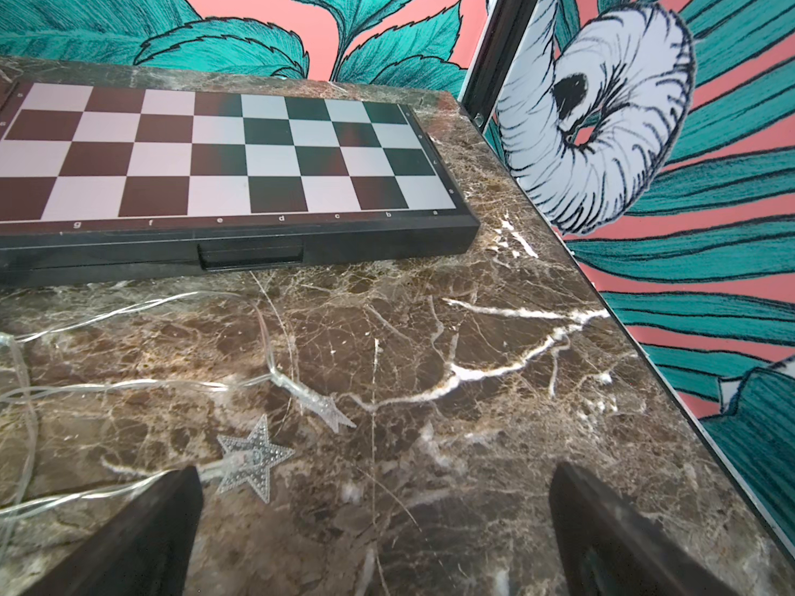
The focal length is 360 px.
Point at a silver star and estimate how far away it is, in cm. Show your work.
Location: (253, 455)
Endpoints: (224, 458), (287, 458)
Apparent size = 287 - 224 = 63 px
Real size ≈ 2.6 cm
Distance = focal length * real size / apparent size = 360 * 2.6 / 63 = 14.9 cm
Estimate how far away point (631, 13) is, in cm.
28.8
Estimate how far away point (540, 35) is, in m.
0.379
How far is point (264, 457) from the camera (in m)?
0.154
